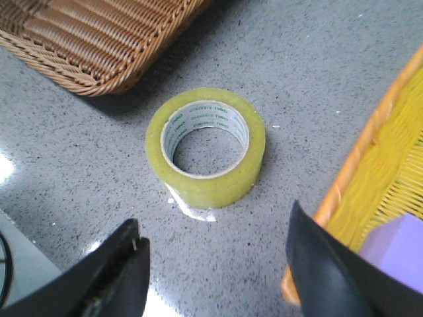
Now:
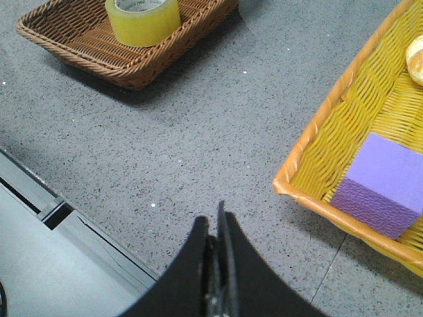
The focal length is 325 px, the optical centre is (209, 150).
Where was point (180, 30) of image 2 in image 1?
[170, 21]
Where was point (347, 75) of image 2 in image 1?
[384, 108]
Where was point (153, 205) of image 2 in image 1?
hidden
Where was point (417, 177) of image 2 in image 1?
out of view
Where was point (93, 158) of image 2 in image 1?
[69, 192]
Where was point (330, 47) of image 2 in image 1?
[359, 34]
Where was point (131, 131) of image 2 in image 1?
[112, 154]
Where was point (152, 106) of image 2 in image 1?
[137, 119]
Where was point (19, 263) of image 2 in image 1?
hidden
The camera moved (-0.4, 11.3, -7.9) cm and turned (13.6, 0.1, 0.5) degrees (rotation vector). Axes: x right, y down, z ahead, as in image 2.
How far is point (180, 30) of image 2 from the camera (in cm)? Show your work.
In image 1: (170, 21)
Lens distortion: small
With the camera's turn undone = (170, 21) rotated by (-13.6, -0.1, -0.5) degrees = (171, 104)
Shift in y = 104 − 30 = 74 px
Pixels from centre = 104 − 150 = -46 px
Depth = (focal length × move down − pixels from centre × move ahead) / shift = (325 × 11.3 − (-46) × (-7.9)) / 74 = (3672.5 − 363.4) / 74 = 3309.1 / 74 = 44.7 cm
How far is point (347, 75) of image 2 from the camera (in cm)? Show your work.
In image 1: (384, 108)
Lens distortion: small
With the camera's turn undone = (384, 108) rotated by (-13.6, -0.1, -0.5) degrees = (383, 184)
Shift in y = 184 − 75 = 109 px
Pixels from centre = 184 − 150 = 34 px
Depth = (focal length × move down − pixels from centre × move ahead) / shift = (325 × 11.3 − 34 × (-7.9)) / 109 = (3672.5 − (-268.6)) / 109 = 3941.1 / 109 = 36.2 cm
